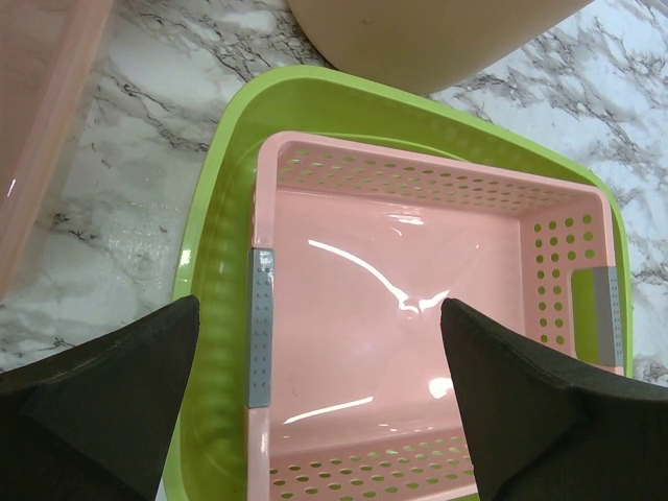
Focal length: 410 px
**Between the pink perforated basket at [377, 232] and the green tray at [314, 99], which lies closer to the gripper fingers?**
The green tray.

